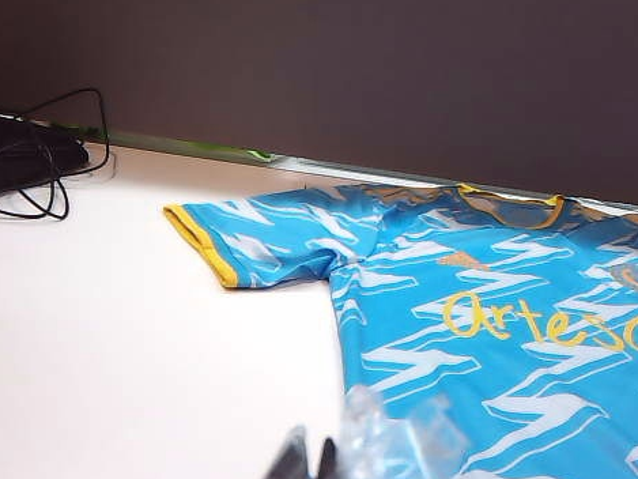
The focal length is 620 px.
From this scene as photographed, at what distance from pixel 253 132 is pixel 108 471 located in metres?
0.495

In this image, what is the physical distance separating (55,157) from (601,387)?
0.597 metres

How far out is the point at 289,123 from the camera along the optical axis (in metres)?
0.755

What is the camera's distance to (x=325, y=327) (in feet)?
1.581

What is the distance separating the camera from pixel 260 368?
16.96 inches

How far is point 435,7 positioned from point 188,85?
11.85 inches

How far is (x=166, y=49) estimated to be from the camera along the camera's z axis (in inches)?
28.26

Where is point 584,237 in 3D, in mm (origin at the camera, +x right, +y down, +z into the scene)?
(310, -2, 700)

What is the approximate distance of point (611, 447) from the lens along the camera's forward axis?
378 mm

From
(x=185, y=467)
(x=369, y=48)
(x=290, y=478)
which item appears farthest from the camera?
(x=369, y=48)

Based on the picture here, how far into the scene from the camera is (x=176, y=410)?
388mm

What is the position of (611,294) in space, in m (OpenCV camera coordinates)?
(0.280, 0.053, 0.574)

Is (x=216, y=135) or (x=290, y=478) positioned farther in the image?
(x=216, y=135)

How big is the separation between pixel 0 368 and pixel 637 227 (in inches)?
27.15

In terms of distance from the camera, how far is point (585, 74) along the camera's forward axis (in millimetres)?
699

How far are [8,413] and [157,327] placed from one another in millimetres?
112

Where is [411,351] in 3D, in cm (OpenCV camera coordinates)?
(6.8, 8.3, 45.4)

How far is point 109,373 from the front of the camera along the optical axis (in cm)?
41.5

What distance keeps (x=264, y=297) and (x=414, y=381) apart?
0.154 metres

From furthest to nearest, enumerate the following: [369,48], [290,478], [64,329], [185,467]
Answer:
1. [369,48]
2. [64,329]
3. [185,467]
4. [290,478]

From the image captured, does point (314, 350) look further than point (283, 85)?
No

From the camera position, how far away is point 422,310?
20.17 inches

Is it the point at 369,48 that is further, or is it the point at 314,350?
the point at 369,48
